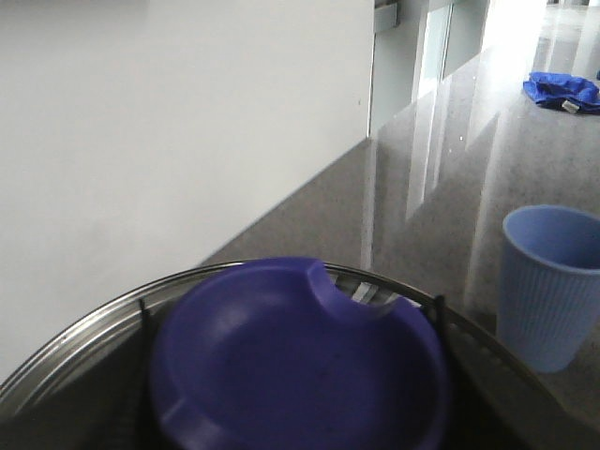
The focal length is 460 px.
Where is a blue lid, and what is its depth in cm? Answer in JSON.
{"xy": [300, 366], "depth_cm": 10.3}
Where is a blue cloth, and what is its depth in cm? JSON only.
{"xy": [560, 92], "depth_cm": 89.5}
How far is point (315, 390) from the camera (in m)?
0.099
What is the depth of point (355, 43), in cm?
65.2
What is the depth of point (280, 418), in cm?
9.3
